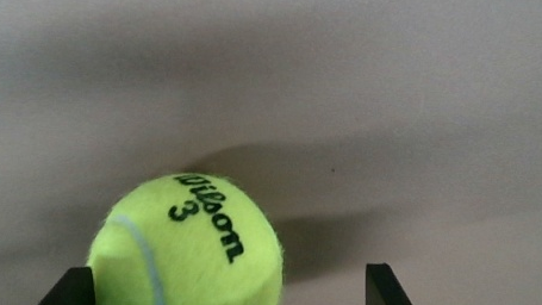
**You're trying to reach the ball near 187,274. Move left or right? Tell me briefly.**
To bring the tool in line with the ball near 187,274, nudge it left.

